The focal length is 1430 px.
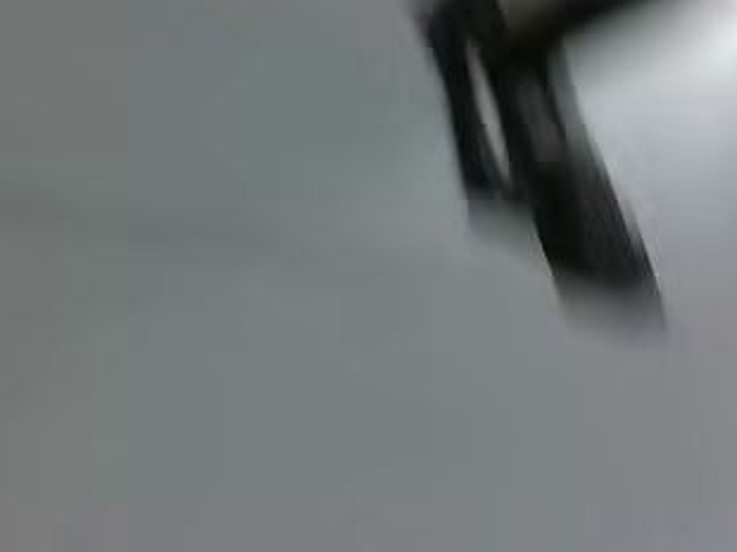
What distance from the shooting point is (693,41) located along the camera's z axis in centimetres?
116.6

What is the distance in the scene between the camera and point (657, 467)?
0.891 meters

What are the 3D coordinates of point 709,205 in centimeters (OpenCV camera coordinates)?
(24.8, -5.1, 106.7)

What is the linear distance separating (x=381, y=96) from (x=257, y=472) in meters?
0.295

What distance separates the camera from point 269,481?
0.714 meters

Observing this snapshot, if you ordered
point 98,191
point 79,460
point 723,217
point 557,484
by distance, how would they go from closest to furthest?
point 79,460, point 98,191, point 557,484, point 723,217

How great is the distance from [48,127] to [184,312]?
0.119 metres

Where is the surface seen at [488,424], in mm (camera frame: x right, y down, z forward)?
(69, 85, 824)

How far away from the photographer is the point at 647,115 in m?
1.077

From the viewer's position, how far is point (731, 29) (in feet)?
3.972

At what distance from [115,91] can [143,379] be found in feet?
0.570

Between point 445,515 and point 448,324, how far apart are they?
124mm

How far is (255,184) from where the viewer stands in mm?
808

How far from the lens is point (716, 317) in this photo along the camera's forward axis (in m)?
1.002

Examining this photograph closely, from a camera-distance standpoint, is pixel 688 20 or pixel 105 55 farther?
pixel 688 20

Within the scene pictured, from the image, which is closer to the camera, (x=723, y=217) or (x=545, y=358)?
(x=545, y=358)

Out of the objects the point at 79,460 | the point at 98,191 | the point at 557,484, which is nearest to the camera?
the point at 79,460

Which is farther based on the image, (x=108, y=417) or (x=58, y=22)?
(x=58, y=22)

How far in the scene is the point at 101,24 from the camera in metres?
0.797

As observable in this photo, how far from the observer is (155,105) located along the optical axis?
0.792 m

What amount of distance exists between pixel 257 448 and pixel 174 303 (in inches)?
3.39

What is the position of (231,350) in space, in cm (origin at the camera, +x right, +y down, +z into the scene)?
(-7.1, 3.9, 73.9)

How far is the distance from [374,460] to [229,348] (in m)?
0.099
